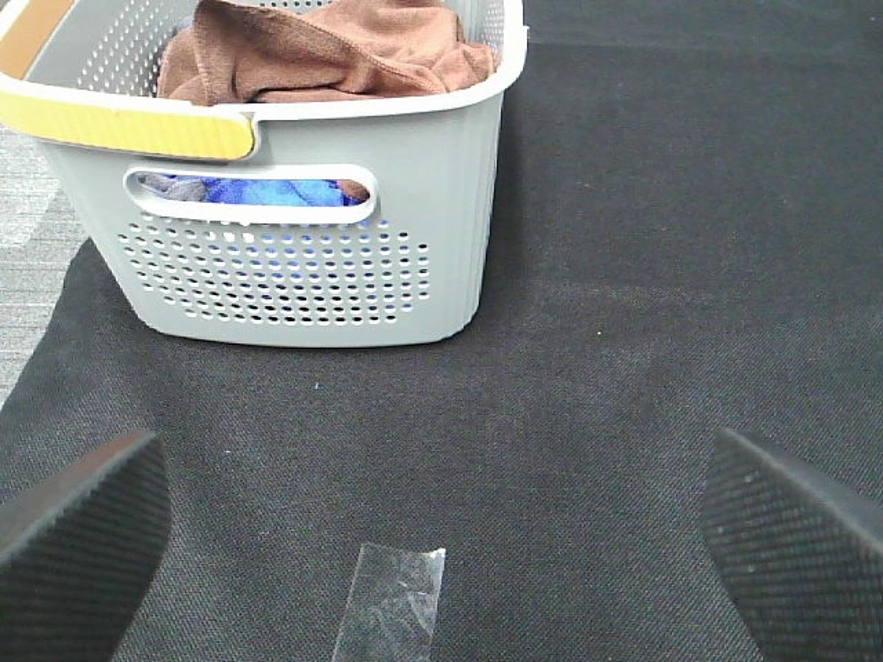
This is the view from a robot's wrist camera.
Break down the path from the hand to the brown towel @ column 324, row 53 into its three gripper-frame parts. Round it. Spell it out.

Left by seven centimetres, up by six centimetres, forward by forty-one centimetres.

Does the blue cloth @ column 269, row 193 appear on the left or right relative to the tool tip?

Left.

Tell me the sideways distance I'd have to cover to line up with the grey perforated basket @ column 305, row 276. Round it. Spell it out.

Left by seven centimetres.

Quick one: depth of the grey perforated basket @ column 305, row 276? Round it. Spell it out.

Thirty-eight centimetres.

